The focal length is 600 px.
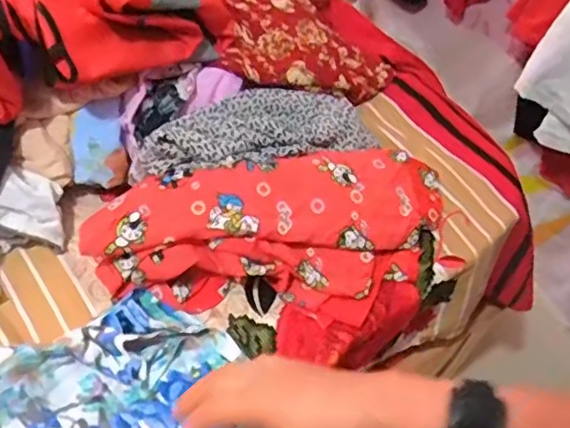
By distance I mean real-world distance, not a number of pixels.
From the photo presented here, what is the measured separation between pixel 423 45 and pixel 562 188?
1.215 ft

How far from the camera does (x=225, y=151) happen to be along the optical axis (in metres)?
0.56

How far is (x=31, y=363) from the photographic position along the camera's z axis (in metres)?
0.47

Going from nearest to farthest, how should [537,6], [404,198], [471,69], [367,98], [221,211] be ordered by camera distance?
[221,211] < [404,198] < [367,98] < [537,6] < [471,69]

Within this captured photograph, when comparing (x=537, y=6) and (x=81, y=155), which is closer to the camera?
(x=81, y=155)

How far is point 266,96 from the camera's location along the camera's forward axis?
63.3 centimetres

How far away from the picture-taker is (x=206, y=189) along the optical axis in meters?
0.54

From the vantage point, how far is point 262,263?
550mm

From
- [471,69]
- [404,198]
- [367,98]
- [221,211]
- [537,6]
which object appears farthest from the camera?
[471,69]

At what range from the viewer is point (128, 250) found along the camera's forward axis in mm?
534

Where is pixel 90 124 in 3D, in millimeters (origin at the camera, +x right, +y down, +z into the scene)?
(-191, -88, 592)

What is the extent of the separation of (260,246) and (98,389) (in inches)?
7.11

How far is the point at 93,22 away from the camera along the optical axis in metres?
0.56

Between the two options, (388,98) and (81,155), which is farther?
(388,98)

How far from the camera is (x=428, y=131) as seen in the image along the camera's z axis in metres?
0.71

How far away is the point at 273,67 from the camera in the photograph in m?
0.64

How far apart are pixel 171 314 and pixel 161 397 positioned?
75mm

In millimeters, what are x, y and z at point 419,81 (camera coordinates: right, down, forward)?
(167, -164, 746)

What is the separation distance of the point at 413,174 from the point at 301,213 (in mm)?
140

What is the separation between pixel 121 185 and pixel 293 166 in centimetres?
17.3

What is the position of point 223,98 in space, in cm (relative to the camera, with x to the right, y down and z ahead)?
(-6.3, -11.8, 61.4)

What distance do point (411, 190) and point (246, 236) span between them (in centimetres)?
18.1
